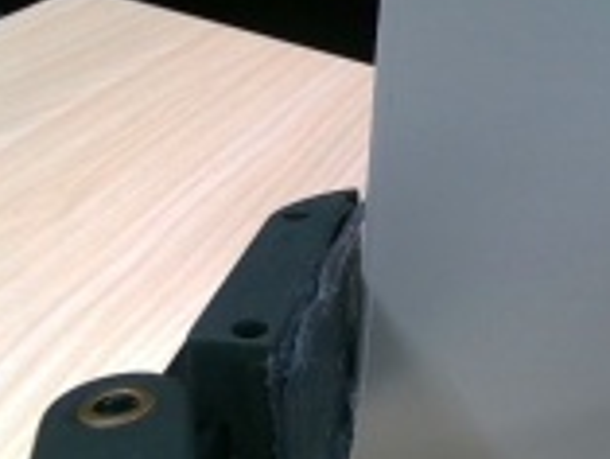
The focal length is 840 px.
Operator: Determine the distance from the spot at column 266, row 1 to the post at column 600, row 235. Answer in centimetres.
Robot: approx. 128.6cm
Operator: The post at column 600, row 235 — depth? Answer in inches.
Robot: approx. 3.1in
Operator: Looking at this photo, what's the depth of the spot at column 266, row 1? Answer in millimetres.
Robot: approx. 1313mm
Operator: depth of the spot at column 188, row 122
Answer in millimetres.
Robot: approx. 520mm
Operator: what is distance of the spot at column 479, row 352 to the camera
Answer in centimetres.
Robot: approx. 8.8cm
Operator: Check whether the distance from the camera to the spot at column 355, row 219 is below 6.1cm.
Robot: no
